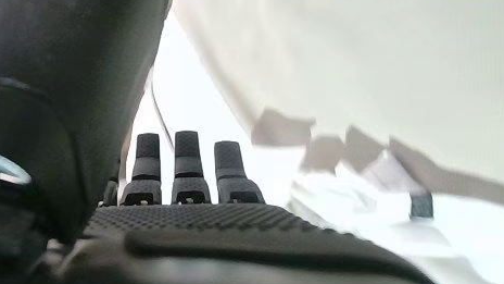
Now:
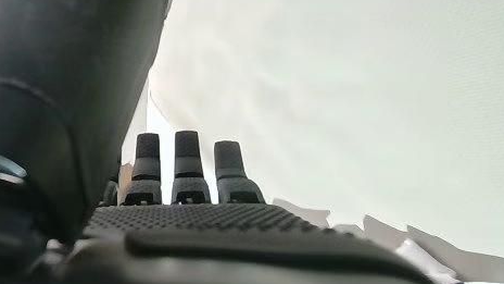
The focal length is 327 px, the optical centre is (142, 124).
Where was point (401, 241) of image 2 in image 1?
[379, 153]
